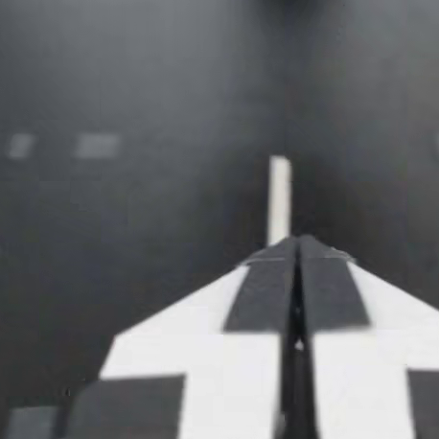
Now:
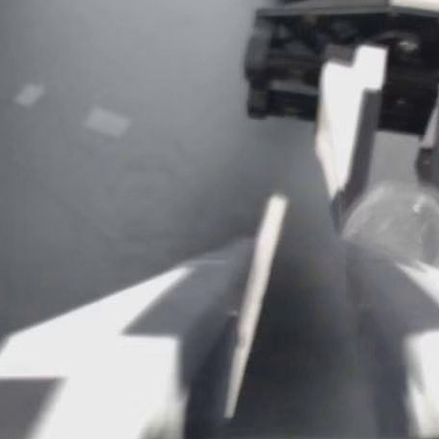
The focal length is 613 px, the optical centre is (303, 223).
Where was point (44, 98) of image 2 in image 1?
[34, 141]
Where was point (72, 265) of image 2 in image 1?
[108, 299]
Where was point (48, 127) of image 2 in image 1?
[47, 170]
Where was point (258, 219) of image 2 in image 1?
[266, 188]
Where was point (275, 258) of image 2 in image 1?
[293, 223]
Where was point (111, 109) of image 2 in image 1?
[98, 128]
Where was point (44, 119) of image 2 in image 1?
[41, 163]
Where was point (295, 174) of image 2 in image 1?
[292, 127]
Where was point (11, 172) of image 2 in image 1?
[28, 228]
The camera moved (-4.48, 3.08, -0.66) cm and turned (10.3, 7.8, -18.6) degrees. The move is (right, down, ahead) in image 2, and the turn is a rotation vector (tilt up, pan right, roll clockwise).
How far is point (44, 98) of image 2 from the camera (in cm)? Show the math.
Same point in image 1: (34, 141)
Lens distortion: small
Without the rotation = (34, 141) rotated by (-10.3, -7.8, 18.6) degrees = (-39, 149)
Disparity in x = -39 - 44 = -83 px
Pixels from centre = -39 - 303 = -342 px
Depth = (focal length · move right - pixels from centre · move ahead) / disparity = (613 · (-4.48) - (-342) · (-0.66)) / (-83) = (-2746.24 - 225.72) / (-83) = -2971.96 / (-83) = 35.8 cm
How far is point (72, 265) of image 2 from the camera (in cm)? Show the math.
Same point in image 1: (108, 299)
Lens distortion: small
Without the rotation = (108, 299) rotated by (-10.3, -7.8, 18.6) degrees = (-30, 333)
Disparity in x = -30 - 72 = -102 px
Pixels from centre = -30 - 303 = -333 px
Depth = (focal length · move right - pixels from centre · move ahead) / disparity = (613 · (-4.48) - (-333) · (-0.66)) / (-102) = (-2746.24 - 219.78) / (-102) = -2966.02 / (-102) = 29.1 cm
